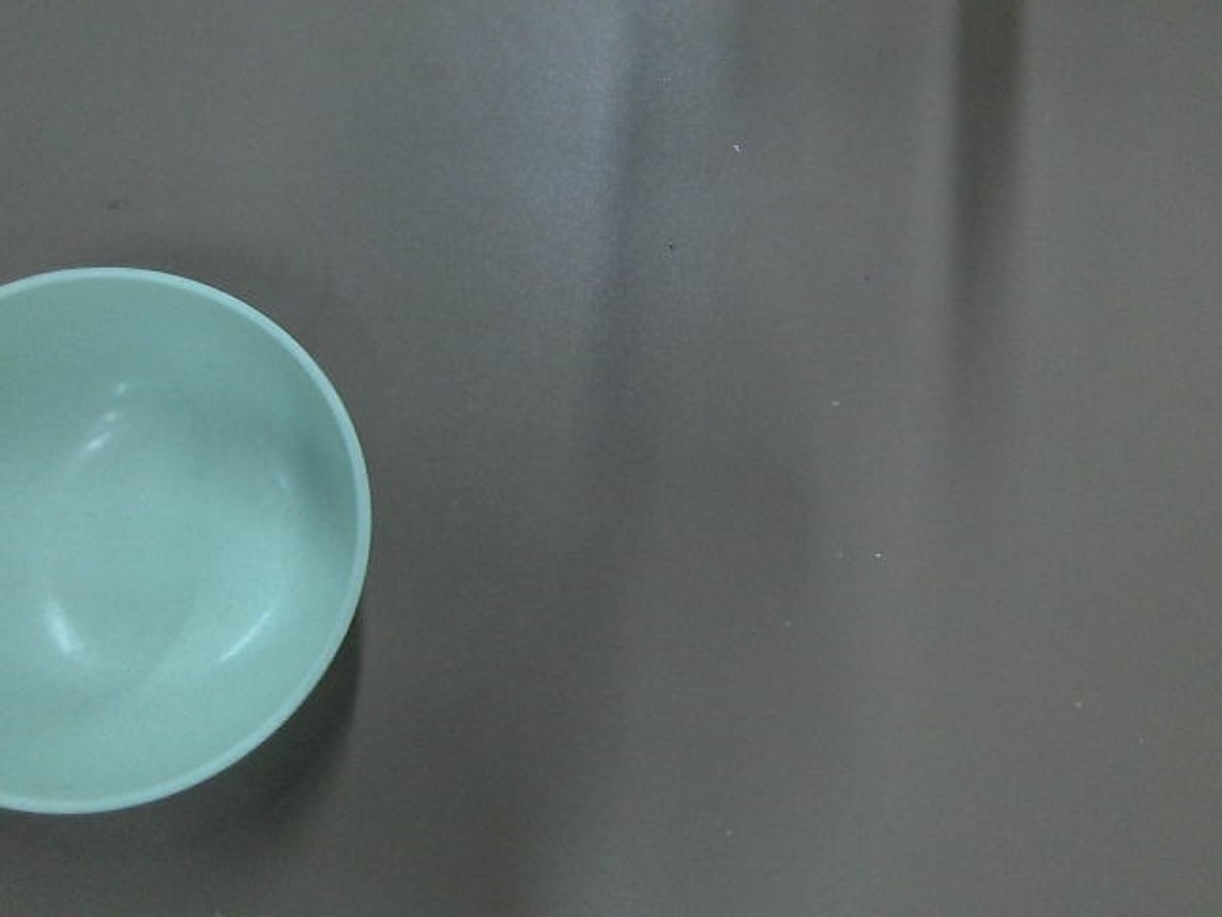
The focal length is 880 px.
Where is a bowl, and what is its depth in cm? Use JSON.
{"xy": [184, 486], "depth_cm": 27.2}
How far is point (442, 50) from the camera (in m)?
0.307
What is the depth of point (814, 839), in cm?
27.9
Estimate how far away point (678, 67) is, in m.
0.314
